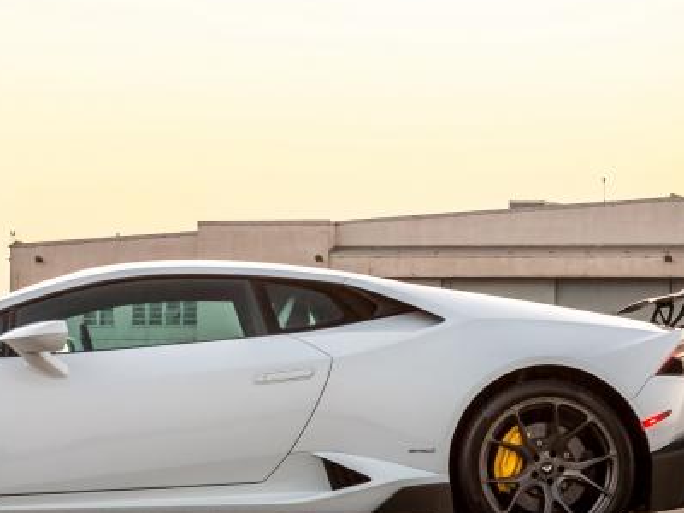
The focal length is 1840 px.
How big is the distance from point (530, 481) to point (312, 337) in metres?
1.16

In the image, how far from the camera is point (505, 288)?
203 ft

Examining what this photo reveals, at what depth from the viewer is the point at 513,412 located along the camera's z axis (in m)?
8.32

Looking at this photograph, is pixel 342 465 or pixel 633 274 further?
pixel 633 274

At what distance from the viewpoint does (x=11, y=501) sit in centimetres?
806

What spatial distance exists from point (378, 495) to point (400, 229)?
55.9m

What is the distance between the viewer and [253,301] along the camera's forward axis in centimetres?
850

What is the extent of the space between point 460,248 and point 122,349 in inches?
2156

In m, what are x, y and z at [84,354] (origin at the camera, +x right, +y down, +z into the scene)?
(-1.16, 0.45, 8.31)

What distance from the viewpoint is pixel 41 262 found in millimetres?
67049

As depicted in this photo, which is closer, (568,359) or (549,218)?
(568,359)

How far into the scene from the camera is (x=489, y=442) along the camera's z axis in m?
8.28

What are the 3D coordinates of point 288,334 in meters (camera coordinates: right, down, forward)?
(-0.25, 0.36, 8.44)

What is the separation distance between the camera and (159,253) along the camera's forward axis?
212 feet

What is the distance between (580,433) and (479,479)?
0.52 meters

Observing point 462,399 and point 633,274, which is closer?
point 462,399

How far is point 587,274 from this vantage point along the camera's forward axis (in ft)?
196

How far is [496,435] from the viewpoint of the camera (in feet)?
27.2

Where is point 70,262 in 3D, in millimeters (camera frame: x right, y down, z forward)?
(-9838, 233, 66582)

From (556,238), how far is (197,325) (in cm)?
5421

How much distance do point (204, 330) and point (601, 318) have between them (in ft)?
6.07
